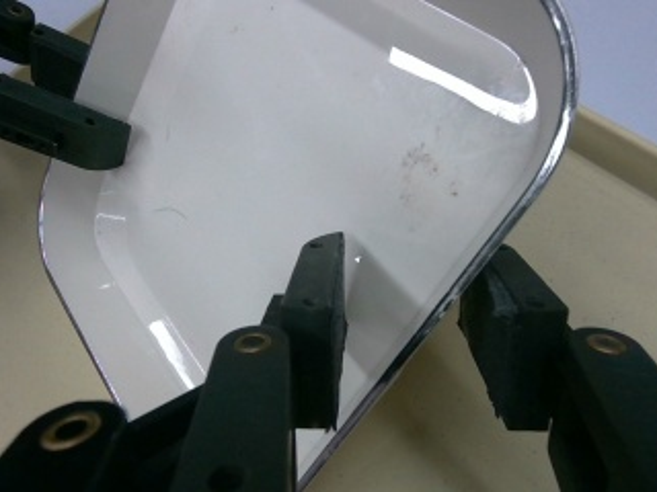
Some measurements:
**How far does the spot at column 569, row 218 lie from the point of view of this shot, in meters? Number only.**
0.132

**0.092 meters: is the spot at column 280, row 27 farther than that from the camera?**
yes

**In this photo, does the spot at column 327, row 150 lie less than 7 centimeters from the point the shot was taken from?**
no

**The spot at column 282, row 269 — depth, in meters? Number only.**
0.119

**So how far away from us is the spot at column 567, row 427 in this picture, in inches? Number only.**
2.5

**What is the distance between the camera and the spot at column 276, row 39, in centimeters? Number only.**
12.6

